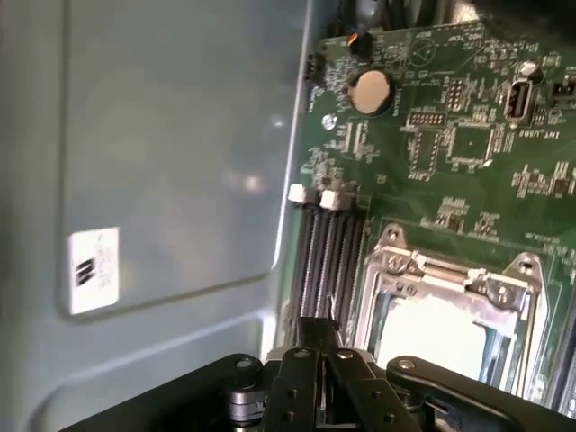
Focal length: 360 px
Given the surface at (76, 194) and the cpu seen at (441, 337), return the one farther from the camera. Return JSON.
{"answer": "cpu seen at (441, 337)"}
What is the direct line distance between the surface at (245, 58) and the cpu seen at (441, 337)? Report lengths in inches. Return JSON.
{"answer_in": 6.0}
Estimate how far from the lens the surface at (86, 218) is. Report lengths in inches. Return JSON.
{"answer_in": 4.9}
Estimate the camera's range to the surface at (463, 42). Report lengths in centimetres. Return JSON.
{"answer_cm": 14.9}
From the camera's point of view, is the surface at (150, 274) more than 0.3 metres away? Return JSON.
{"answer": false}
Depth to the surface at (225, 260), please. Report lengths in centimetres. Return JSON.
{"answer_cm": 17.9}
